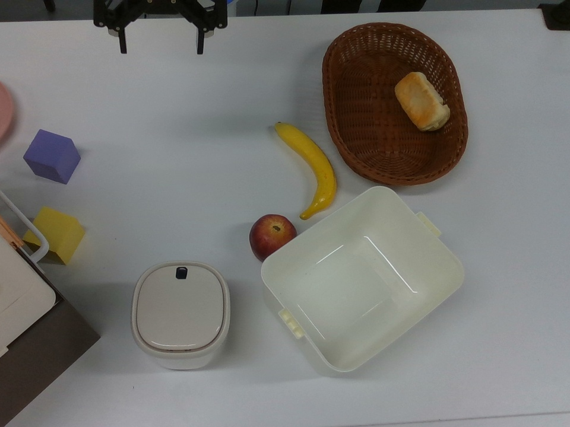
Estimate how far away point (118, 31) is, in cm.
60.7
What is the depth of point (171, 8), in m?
0.58
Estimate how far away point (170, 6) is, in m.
0.58
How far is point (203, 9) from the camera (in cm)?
61.5
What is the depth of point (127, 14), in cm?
57.9
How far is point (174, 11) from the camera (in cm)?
59.0
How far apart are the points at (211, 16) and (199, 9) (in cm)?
1.8
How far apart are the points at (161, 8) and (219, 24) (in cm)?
6.9
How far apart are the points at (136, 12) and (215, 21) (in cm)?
9.2
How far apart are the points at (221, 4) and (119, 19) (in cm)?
11.5
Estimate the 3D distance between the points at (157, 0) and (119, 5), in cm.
5.2
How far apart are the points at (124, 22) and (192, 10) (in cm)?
7.8
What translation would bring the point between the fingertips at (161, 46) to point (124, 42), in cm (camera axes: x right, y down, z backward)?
-4.1, 0.2, 2.2
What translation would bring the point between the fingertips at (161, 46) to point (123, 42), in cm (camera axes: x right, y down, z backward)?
-4.2, 0.2, 2.2
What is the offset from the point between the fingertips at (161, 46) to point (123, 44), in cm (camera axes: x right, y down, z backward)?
-4.1, 0.6, 2.4
